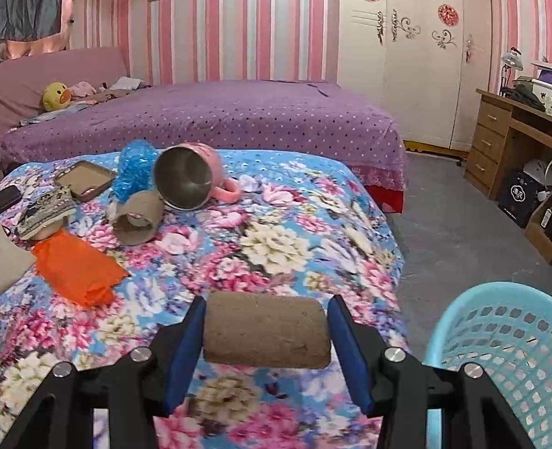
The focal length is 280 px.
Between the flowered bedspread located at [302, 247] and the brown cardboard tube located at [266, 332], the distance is 6 inches.
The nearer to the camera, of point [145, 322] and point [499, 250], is point [145, 322].
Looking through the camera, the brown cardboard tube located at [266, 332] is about 4 inches away.
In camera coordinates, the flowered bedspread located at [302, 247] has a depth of 10 inches.
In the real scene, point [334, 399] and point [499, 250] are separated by 57 inches, point to point.
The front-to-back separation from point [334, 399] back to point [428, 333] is 23 inches.
